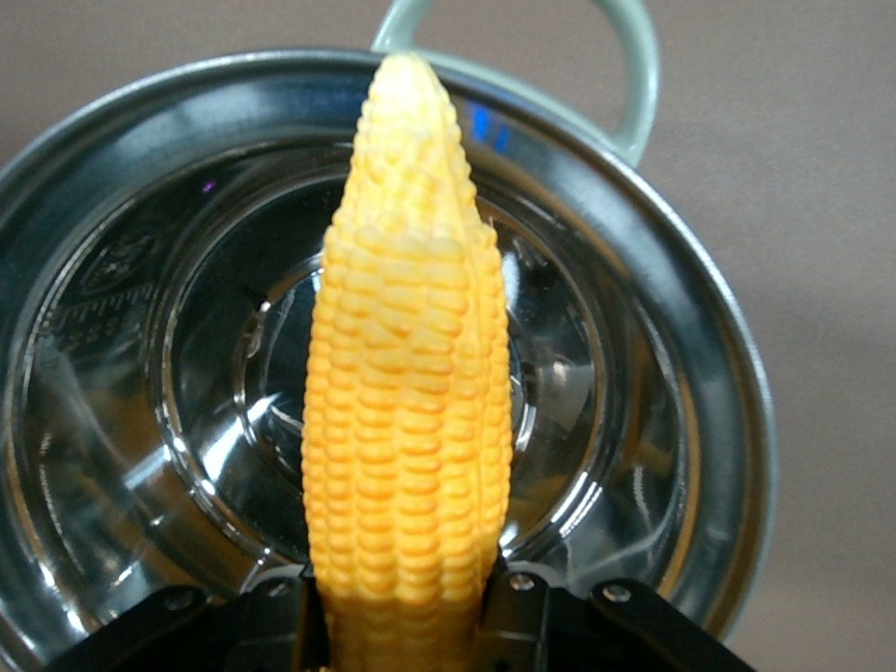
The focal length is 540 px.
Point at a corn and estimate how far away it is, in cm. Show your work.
Position in the image: (403, 405)
Edge pixels: (307, 363), (508, 363)
Apparent size = 508 - 307 = 201 px
True size ≈ 4.0 cm
Distance from the camera = focal length · true size / apparent size = 540 · 4.0 / 201 = 10.7 cm
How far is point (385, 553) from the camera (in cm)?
10.4
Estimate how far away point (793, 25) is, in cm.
22.5
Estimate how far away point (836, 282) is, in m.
0.252
